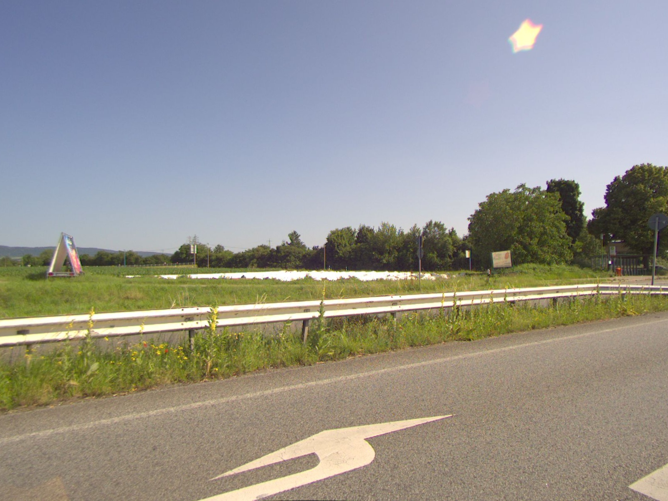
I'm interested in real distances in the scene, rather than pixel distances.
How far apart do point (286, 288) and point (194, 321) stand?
14.2m

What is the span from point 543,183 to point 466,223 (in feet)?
54.4

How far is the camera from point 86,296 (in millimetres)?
16054

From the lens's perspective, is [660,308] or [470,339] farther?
[660,308]

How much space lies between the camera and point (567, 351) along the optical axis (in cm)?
660

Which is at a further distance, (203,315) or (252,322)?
(252,322)

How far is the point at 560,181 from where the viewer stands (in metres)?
58.0

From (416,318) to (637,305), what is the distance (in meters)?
8.13

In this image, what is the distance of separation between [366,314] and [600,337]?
4.24m

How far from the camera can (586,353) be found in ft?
21.1

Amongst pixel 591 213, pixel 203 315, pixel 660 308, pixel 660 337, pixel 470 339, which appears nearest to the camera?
pixel 203 315

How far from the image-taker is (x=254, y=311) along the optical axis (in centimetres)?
646

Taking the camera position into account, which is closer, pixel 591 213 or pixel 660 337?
pixel 660 337

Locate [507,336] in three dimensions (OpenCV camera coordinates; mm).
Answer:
(3126, 1503, 7607)

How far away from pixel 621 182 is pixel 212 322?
220ft

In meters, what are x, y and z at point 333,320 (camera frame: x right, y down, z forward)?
(-0.02, 1.25, 7.63)

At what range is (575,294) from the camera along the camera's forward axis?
36.0 ft

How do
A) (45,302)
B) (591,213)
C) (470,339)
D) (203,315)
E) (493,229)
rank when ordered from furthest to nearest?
(591,213)
(493,229)
(45,302)
(470,339)
(203,315)

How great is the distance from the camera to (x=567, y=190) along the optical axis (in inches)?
2247

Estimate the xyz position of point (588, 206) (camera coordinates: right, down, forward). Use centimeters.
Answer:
(3851, -634, 6461)

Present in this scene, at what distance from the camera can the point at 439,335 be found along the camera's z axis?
7.55m

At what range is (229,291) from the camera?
18.8 meters

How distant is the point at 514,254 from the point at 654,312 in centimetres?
3734
